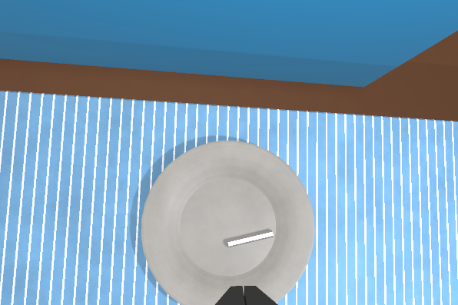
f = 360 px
How far should the end effector advance along its axis to be level with the driver bit located at (250, 238), in inches? Tell me briefly.
10.2 inches more.
How far should the end effector advance along its axis to be level with the plate located at (220, 211), in inches? Tell me briefly.
10.8 inches more.
How far should the end effector advance along its axis to be level with the spot at (109, 300), in inches? Tell me briefly.
8.9 inches more.
How far should the end effector advance along its axis to be level with the spot at (97, 273), in inches? Tell me briefly.
9.3 inches more.
How far should the end effector advance along its axis to be level with the spot at (48, 292), in inches? Tell me briefly.
8.8 inches more.
Is the pointing axis of your fingers within 2 inches of the plate located at (220, 211)? Reply YES or NO.
NO
In end-effector terms, how much left/right and up/down until the tool tip points at the spot at (109, 300), in inches? Tell me briefly.
Just 5.6 inches to the left and 6.3 inches down.
